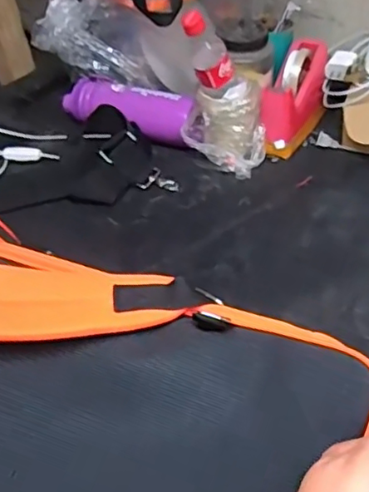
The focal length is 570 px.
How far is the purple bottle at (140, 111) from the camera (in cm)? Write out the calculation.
Edges: (63, 96), (187, 121)
Actual span ≈ 20.9 cm
Apparent span = √((187 - 63)² + (121 - 96)²) = 126 px
Distance from the camera = focal length × actual span / apparent span = 570 × 20.9 / 126 = 94.5 cm
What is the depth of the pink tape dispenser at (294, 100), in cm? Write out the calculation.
Edges: (325, 45), (265, 140)
Actual span ≈ 18.6 cm
Apparent span = √((325 - 265)² + (140 - 45)²) = 112 px
Distance from the camera = focal length × actual span / apparent span = 570 × 18.6 / 112 = 94.7 cm
